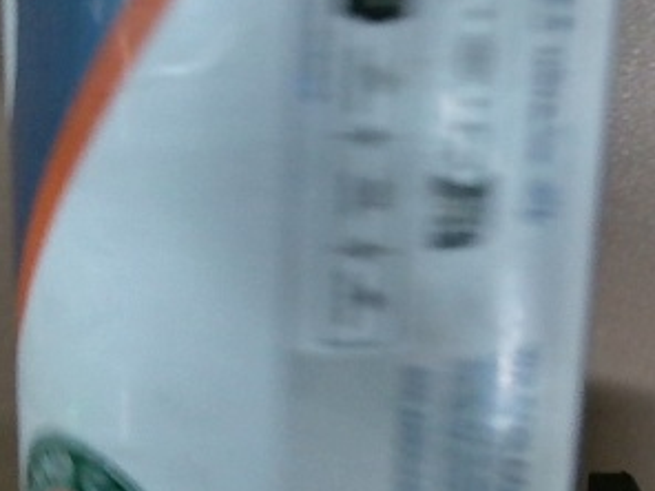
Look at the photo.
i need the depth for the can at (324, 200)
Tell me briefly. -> Roughly 84 millimeters from the viewpoint.
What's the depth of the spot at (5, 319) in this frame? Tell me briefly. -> It's about 171 millimeters away.
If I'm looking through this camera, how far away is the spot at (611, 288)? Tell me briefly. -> Its depth is about 157 millimeters.
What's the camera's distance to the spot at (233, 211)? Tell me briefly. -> Roughly 85 millimeters.
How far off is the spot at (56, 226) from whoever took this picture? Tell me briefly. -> Looks like 91 millimeters.
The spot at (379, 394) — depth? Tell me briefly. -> That's 90 millimeters.
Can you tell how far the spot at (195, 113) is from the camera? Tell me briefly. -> Roughly 83 millimeters.
